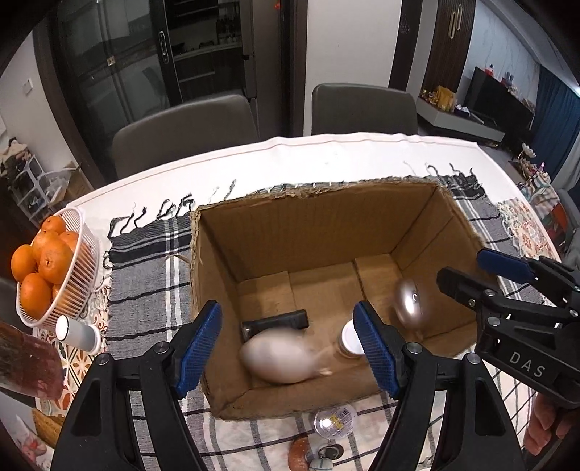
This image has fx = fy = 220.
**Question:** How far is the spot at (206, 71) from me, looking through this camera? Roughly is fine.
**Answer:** ~214cm.

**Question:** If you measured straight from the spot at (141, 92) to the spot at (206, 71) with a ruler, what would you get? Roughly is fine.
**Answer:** ~191cm.

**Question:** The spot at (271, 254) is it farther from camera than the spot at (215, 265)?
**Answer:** Yep.

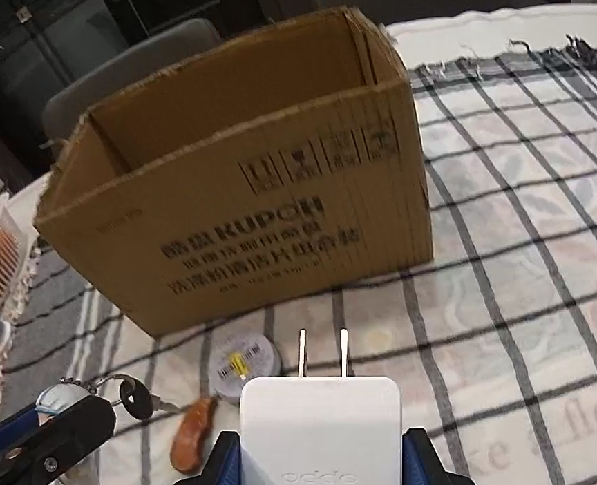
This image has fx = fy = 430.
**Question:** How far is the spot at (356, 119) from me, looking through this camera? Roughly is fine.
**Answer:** ~21cm.

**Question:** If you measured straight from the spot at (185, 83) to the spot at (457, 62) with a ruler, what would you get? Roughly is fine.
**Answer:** ~35cm.

